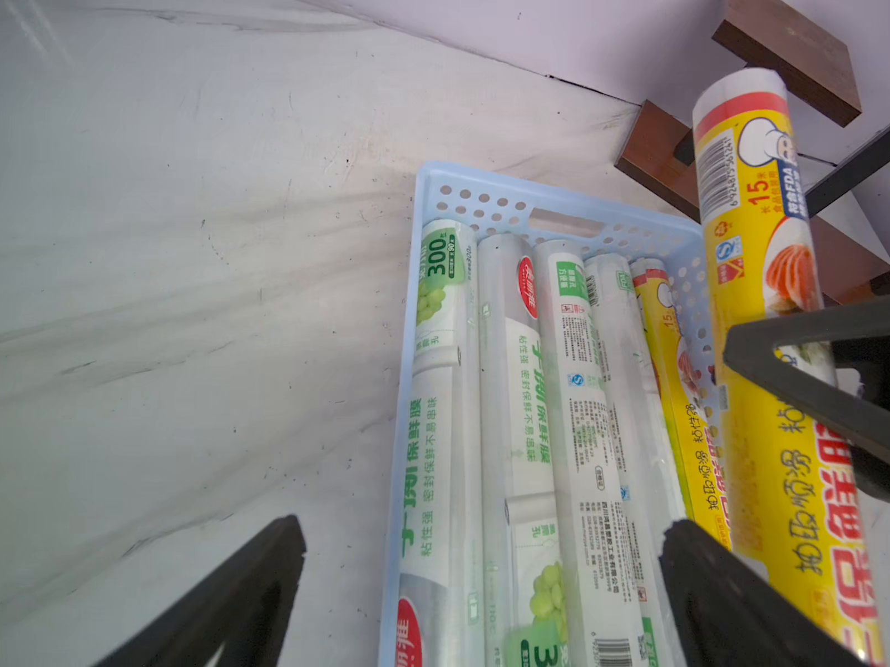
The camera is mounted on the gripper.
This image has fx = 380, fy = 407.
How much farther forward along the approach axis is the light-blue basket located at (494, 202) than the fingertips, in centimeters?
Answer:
23.8
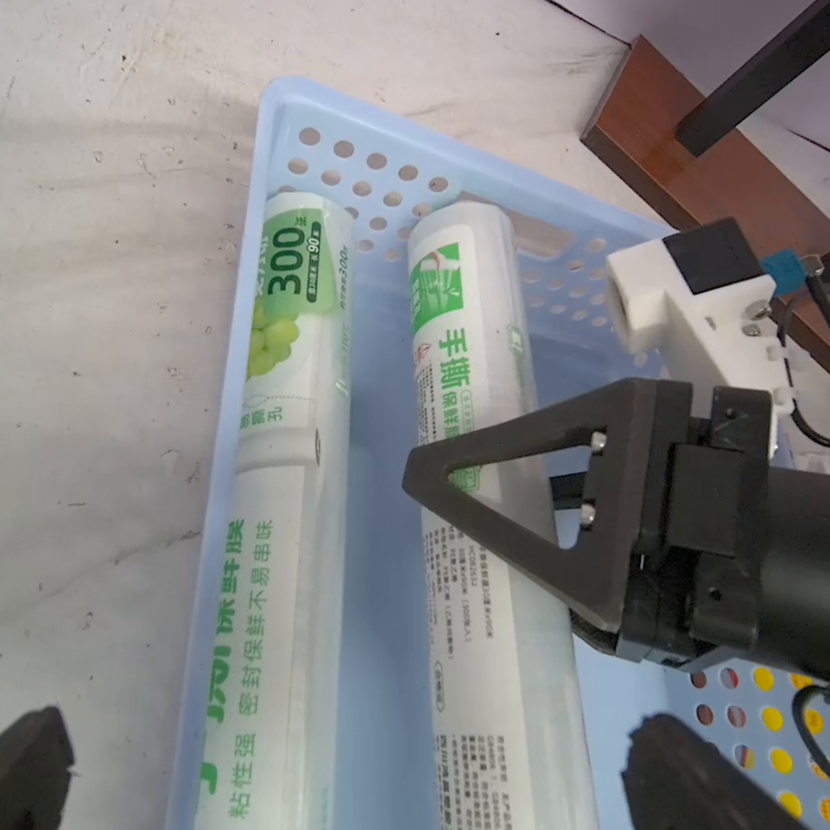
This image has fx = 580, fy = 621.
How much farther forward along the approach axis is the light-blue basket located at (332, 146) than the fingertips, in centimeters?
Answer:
19.6
